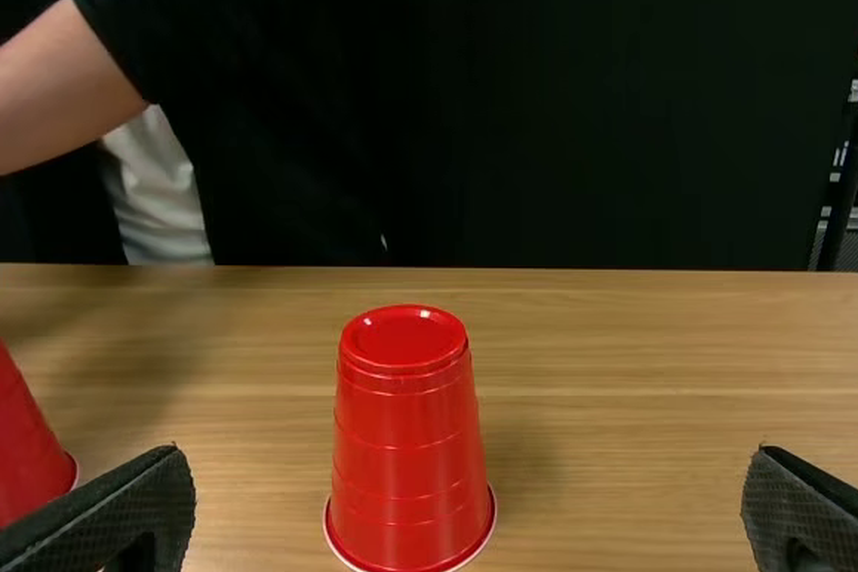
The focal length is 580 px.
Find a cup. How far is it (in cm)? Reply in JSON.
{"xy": [409, 516], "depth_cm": 27.8}
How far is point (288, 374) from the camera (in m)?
0.450
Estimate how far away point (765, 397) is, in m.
0.427
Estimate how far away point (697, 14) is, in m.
0.823
